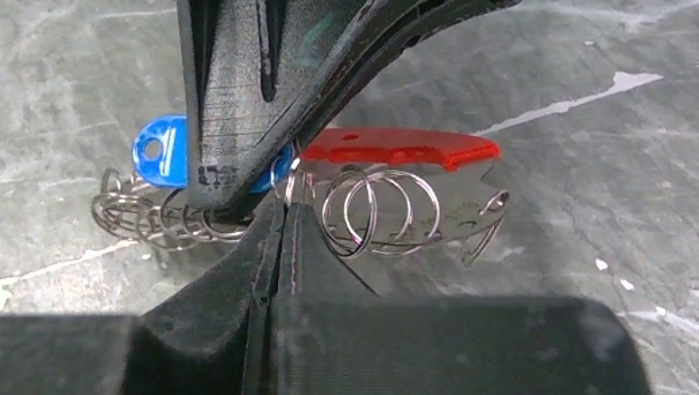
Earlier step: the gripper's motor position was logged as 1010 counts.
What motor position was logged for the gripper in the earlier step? 1010 counts
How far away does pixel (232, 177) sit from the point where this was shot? Its depth is about 6.3 inches.
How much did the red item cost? The photo can't show that.
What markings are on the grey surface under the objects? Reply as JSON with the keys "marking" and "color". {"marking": "streaks and specks", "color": "white"}
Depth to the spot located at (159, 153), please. Its depth is about 6.7 inches.
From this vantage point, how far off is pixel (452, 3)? 6.9 inches, roughly.
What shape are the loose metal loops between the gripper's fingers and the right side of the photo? They are round, open rings.
